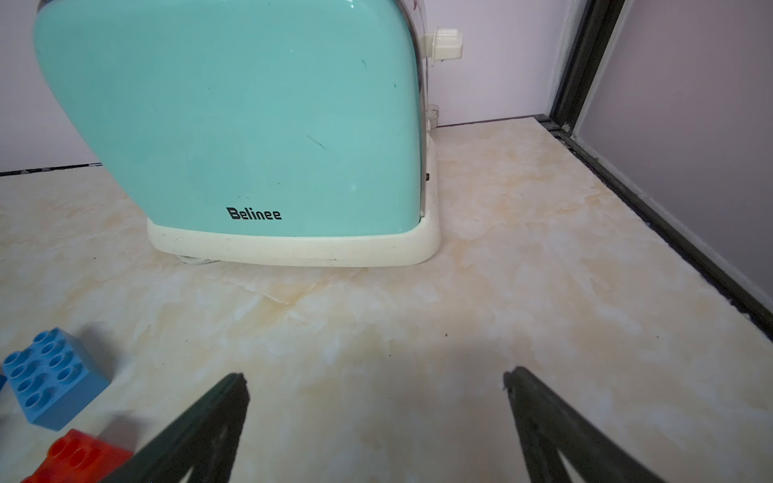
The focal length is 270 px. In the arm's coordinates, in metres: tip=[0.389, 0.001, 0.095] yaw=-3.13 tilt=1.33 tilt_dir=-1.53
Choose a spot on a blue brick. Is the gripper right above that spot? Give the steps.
Blue brick: at (65, 383)
Going straight down, the gripper lands at: (395, 459)
Gap right in the image ≈ -0.208 m
Gap up in the image ≈ 0.032 m
Image right, in the arm's axes = (cos(yaw), sin(yaw)) = (cos(-3.13), sin(-3.13)) = (-1.000, -0.012)
Image up, in the arm's axes = (-sin(yaw), cos(yaw)) = (0.012, -1.000)
Move = gap right × image right + gap up × image up = -0.208 × (-1.000, -0.012) + 0.032 × (0.012, -1.000) = (0.208, -0.030) m
New position = tip + move = (0.389, 0.001) + (0.208, -0.030) = (0.597, -0.029) m
Length of the move = √(0.208² + (-0.030)²) = 0.210 m
Lined up (within 0.02 m)? 0.210 ≥ 0.02, so no
